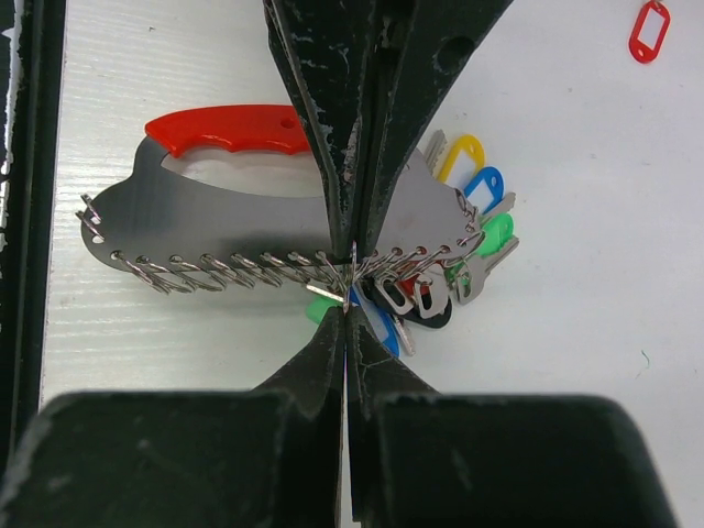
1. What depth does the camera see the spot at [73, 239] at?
0.169 m.
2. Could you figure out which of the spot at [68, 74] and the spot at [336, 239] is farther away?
The spot at [68, 74].
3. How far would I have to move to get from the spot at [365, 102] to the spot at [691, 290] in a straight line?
0.278 m.
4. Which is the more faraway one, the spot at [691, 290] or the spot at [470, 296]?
The spot at [691, 290].
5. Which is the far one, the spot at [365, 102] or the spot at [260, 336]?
The spot at [260, 336].
